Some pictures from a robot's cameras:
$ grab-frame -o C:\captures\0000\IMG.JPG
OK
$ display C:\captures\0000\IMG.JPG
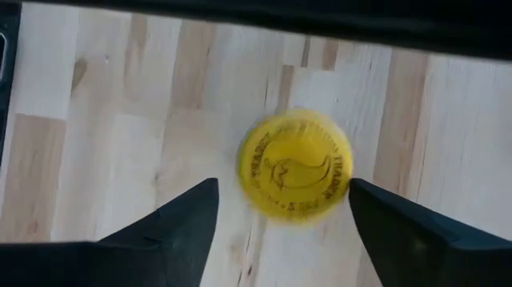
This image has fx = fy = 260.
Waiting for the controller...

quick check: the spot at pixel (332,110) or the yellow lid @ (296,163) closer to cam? yellow lid @ (296,163)
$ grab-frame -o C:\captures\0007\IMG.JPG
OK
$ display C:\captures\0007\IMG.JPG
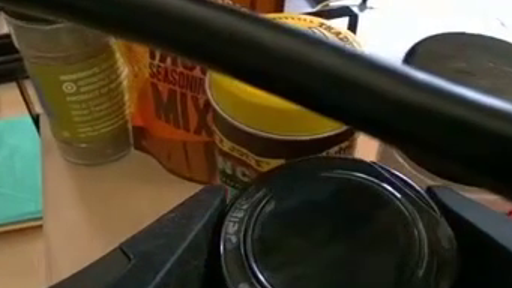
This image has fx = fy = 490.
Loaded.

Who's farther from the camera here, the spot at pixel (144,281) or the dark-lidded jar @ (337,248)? dark-lidded jar @ (337,248)
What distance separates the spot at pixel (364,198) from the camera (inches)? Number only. 3.8
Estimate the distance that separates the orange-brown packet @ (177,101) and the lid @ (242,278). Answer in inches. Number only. 5.3
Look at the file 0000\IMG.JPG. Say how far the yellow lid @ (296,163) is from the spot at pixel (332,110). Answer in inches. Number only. 4.9
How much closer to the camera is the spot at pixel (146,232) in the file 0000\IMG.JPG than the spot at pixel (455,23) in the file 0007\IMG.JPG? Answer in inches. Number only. 82.4
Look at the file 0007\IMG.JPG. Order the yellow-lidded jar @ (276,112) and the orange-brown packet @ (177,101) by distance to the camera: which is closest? yellow-lidded jar
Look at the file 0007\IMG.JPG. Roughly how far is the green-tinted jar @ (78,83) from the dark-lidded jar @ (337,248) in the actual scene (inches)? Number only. 6.4
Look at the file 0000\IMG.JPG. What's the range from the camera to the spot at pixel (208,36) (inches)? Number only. 8.6
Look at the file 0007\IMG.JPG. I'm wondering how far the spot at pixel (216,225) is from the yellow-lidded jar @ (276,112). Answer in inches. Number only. 1.8
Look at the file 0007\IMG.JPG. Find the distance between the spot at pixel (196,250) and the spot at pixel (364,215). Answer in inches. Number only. 1.3
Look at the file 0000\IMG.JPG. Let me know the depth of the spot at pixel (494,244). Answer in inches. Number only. 2.3
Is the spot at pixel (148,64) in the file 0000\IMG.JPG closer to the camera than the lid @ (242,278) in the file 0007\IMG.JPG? No
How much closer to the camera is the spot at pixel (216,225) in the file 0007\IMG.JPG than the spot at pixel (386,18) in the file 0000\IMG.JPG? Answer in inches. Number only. 4.6
